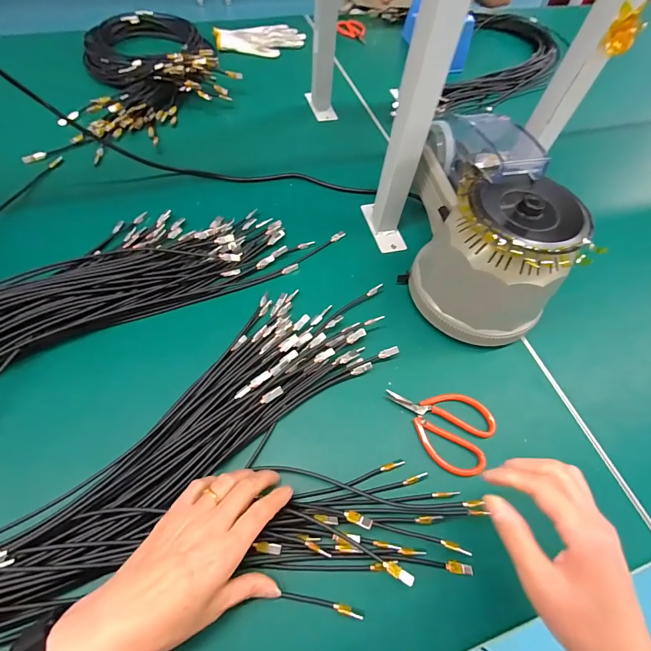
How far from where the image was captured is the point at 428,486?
331 mm

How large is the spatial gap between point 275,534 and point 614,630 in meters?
0.23

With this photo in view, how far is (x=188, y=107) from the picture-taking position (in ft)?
2.10

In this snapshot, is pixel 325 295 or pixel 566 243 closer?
pixel 566 243

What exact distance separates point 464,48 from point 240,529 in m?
0.98

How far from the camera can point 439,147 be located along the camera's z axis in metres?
0.46

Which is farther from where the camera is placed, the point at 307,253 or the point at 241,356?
the point at 307,253

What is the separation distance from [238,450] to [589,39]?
546 millimetres

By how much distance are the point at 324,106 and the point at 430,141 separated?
0.968 feet

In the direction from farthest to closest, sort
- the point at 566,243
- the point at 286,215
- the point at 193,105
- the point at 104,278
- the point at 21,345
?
the point at 193,105, the point at 286,215, the point at 104,278, the point at 21,345, the point at 566,243

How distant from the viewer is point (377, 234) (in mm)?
504

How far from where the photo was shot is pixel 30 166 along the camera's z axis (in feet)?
1.79

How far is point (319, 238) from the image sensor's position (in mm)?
490

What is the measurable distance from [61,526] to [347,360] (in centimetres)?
28.9

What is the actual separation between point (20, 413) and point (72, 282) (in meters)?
0.15

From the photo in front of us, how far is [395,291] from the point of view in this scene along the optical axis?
449mm

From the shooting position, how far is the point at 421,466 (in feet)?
1.12

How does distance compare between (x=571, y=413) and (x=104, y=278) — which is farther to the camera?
(x=104, y=278)

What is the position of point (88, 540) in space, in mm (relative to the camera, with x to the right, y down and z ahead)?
(-189, 171, 275)

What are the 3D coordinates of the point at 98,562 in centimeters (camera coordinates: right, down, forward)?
(-17.7, 18.4, 26.8)

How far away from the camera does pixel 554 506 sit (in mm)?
229

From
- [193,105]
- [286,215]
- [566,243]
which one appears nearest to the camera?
[566,243]

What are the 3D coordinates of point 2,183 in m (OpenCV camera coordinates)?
(-0.486, -0.214, 0.518)
